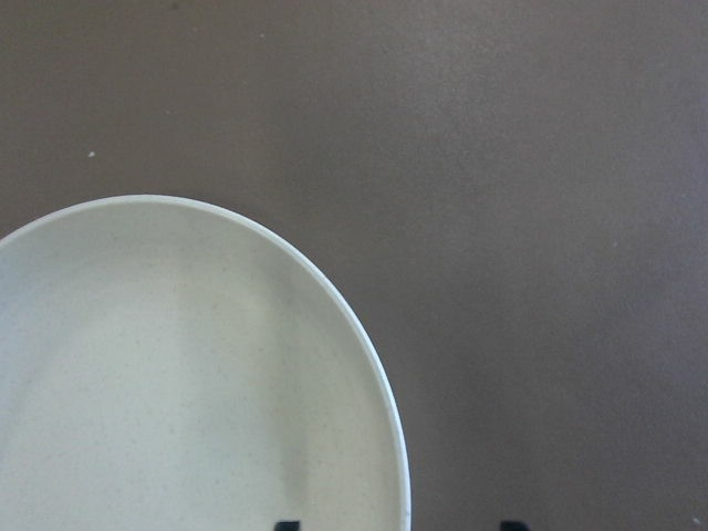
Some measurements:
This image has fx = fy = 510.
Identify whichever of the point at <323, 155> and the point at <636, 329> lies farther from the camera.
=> point at <323, 155>
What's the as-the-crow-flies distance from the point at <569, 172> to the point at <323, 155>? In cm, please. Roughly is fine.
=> 9
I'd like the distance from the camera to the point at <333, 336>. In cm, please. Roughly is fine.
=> 18
